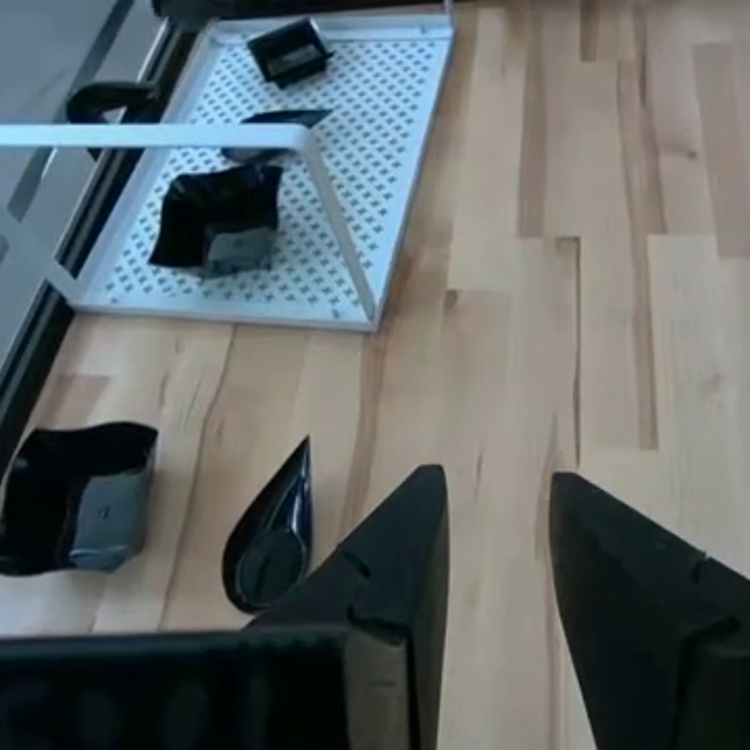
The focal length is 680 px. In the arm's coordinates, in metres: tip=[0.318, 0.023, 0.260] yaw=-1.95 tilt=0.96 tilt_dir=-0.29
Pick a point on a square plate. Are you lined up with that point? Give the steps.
Square plate: pixel (73, 501)
Spot straight below the gripper: (540, 727)
Gap right in the picture ≈ -0.269 m
Gap up in the picture ≈ 0.126 m
Picture right, in the arm's axes = (cos(yaw), sin(yaw)) = (cos(-1.95), sin(-1.95)) = (-0.370, -0.929)
Picture up, in the arm's axes = (-sin(yaw), cos(yaw)) = (0.929, -0.370)
Move = gap right * picture right + gap up * picture up = -0.269 * (-0.370, -0.929) + 0.126 * (0.929, -0.370) = (0.217, 0.203) m
Goal = tip + move = (0.318, 0.023) + (0.217, 0.203) = (0.535, 0.226) m
Distance to move = sqrt(0.217^2 + 0.203^2) = 0.297 m
Lined up (within 0.02 m)? 0.297 >= 0.02, so no
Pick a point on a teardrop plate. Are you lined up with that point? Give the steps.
Teardrop plate: pixel (273, 530)
Spot straight below the gripper: (540, 727)
Gap right in the picture ≈ -0.137 m
Gap up in the picture ≈ 0.098 m
Picture right, in the arm's axes = (cos(yaw), sin(yaw)) = (cos(-1.95), sin(-1.95)) = (-0.370, -0.929)
Picture up, in the arm's axes = (-sin(yaw), cos(yaw)) = (0.929, -0.370)
Move = gap right * picture right + gap up * picture up = -0.137 * (-0.370, -0.929) + 0.098 * (0.929, -0.370) = (0.142, 0.091) m
Goal = tip + move = (0.318, 0.023) + (0.142, 0.091) = (0.460, 0.114) m
Distance to move = sqrt(0.142^2 + 0.091^2) = 0.169 m
Lined up (within 0.02 m)? 0.169 >= 0.02, so no
